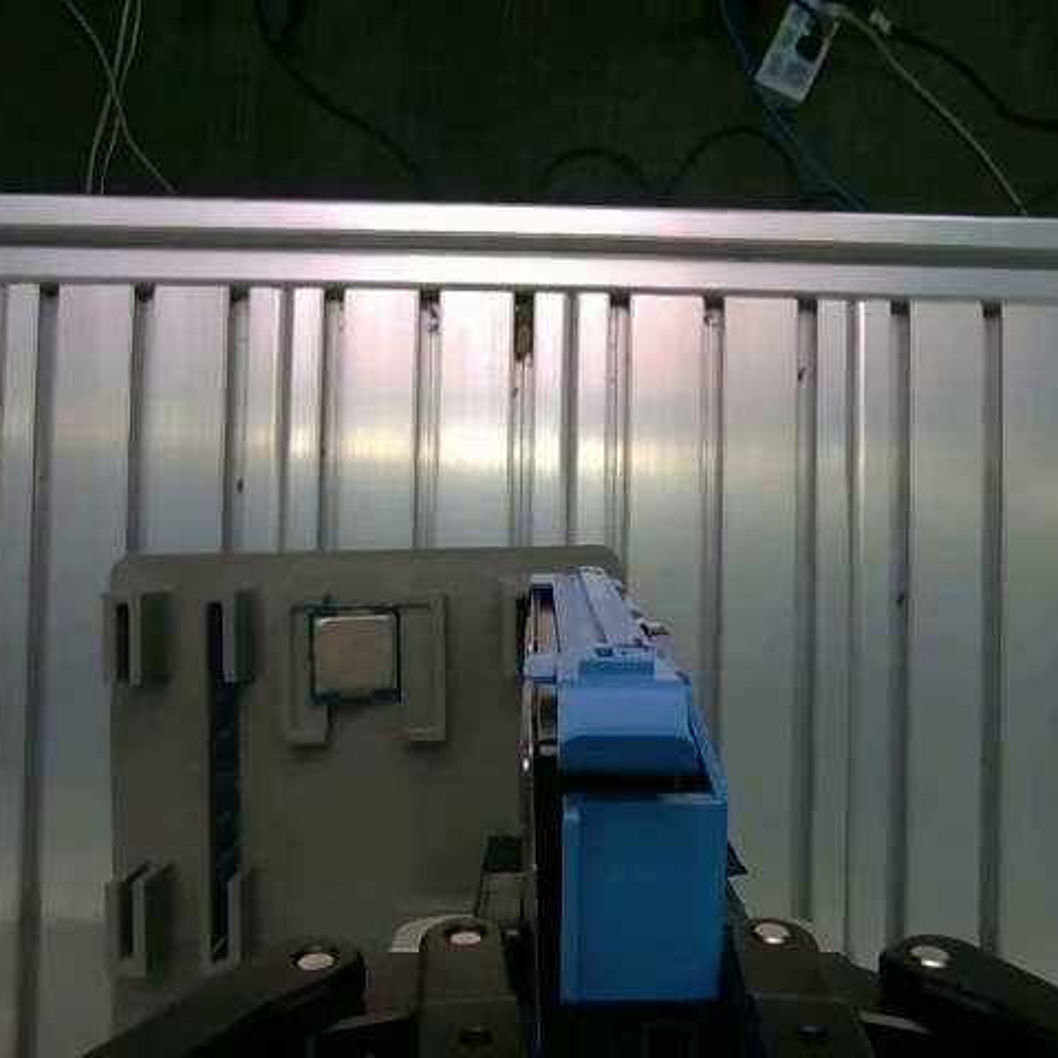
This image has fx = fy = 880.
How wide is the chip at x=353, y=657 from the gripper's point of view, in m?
0.033
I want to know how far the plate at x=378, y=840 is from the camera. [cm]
35.3
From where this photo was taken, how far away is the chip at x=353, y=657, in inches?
13.6
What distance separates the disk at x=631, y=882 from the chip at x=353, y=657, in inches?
9.9
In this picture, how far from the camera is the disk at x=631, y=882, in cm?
11.0
